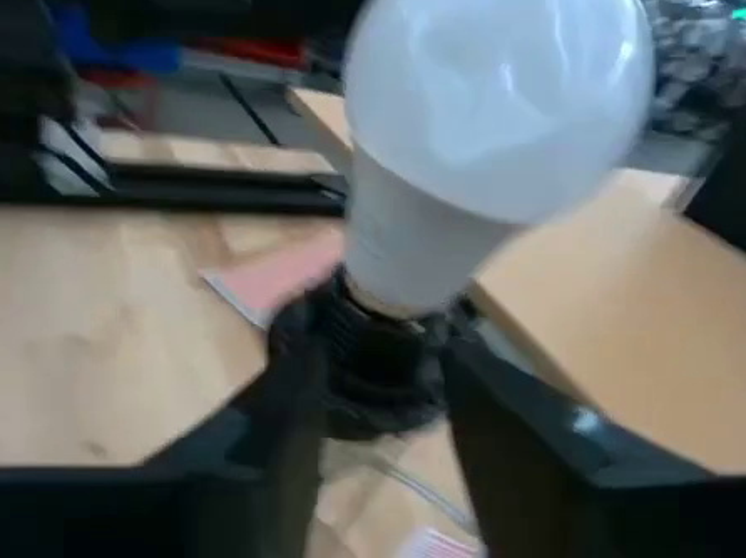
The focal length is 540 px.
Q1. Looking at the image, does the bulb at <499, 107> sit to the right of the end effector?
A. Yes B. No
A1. A

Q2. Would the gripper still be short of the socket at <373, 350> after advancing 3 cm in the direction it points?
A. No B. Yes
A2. A

